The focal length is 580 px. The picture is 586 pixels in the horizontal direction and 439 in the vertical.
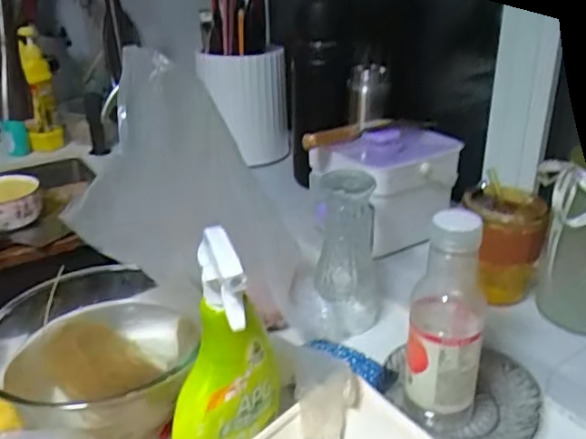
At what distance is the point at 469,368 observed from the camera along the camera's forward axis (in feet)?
1.628

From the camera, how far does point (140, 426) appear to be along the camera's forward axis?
0.491 metres

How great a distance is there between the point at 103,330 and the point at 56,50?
1023 mm

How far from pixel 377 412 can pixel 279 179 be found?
588 mm

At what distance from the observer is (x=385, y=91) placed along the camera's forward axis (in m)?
0.871

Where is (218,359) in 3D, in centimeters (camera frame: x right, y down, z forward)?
(-5.8, 10.9, 45.0)

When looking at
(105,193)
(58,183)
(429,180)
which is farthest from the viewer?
(58,183)

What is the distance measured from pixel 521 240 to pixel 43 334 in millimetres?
482

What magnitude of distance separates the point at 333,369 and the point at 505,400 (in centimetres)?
17.3

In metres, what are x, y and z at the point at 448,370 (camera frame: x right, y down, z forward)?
(0.132, 0.128, 0.491)

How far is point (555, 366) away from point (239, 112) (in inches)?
28.96

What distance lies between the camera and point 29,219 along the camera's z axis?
0.982 metres

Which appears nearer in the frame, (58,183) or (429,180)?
(429,180)

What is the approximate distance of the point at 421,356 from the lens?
1.643ft

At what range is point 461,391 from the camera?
1.656 ft

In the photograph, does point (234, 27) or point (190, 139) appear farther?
point (234, 27)

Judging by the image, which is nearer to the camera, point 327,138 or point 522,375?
point 522,375

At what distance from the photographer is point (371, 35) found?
0.949 meters

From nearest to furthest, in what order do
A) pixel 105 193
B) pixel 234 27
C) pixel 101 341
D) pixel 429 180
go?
pixel 105 193 < pixel 101 341 < pixel 429 180 < pixel 234 27

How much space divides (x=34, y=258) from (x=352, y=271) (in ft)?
1.869

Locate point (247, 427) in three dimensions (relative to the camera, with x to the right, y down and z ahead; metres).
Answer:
(-0.038, 0.172, 0.477)

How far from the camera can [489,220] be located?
1.923ft

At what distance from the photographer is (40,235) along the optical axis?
969 millimetres
